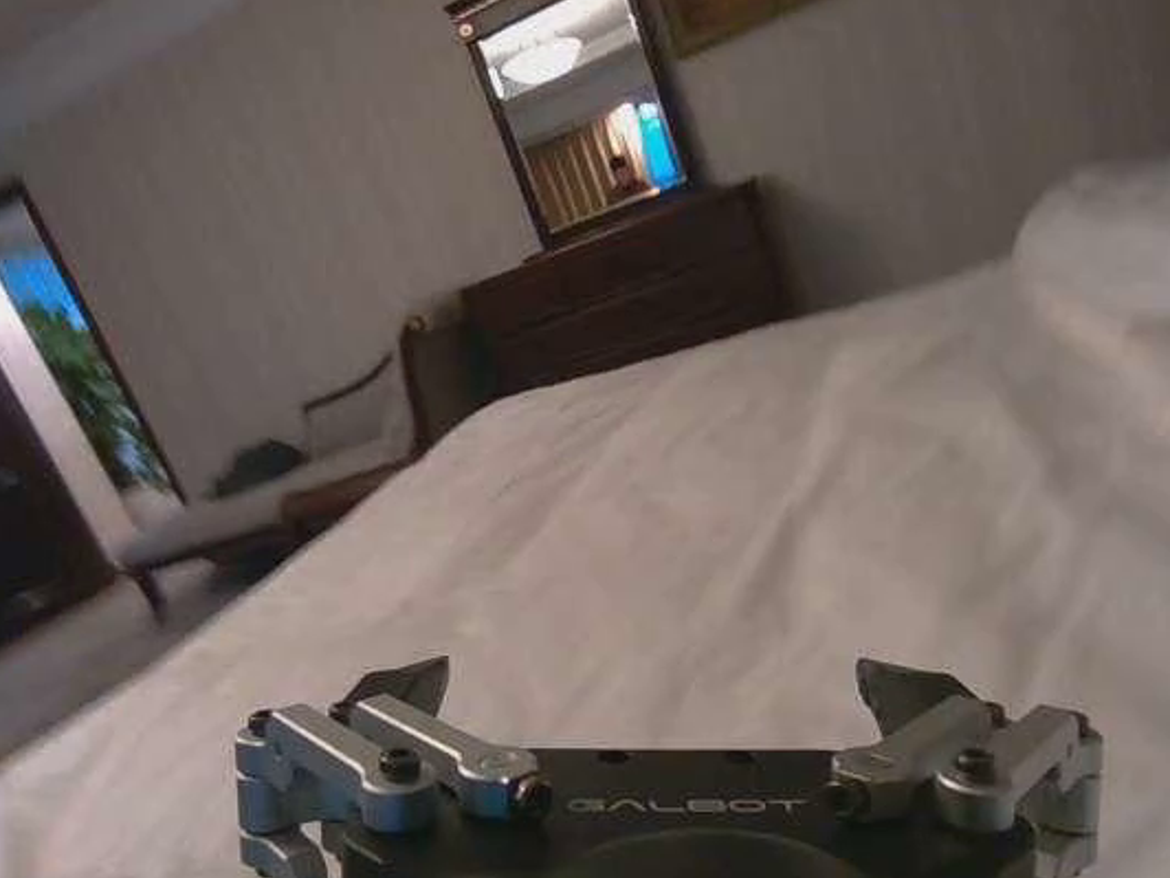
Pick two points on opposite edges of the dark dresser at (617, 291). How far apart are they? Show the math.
Physical span ≈ 111.4 cm
Edges: (475, 334), (768, 246)
Span in the image = √((768 - 475)² + (334 - 246)²) = 306 px
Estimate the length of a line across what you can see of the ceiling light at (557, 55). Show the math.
Physical span ≈ 29.6 cm
Edges: (513, 78), (582, 43)
Span in the image = √((582 - 513)² + (78 - 43)²) = 77 px
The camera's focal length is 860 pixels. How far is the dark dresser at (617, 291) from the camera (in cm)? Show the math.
Depth = focal length × physical span / span in the image = 860 × 111.4 / 306 = 313.1 cm
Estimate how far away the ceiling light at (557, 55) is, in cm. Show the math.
Depth = focal length × physical span / span in the image = 860 × 29.6 / 77 = 330.6 cm
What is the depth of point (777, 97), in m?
3.168
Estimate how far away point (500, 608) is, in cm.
69.9
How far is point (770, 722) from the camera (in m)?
0.450
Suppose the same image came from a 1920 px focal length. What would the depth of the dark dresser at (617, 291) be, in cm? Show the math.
Depth = focal length × physical span / span in the image = 1920 × 111.4 / 306 = 699.0 cm
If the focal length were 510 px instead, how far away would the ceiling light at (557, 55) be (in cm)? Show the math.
Depth = focal length × physical span / span in the image = 510 × 29.6 / 77 = 196.1 cm
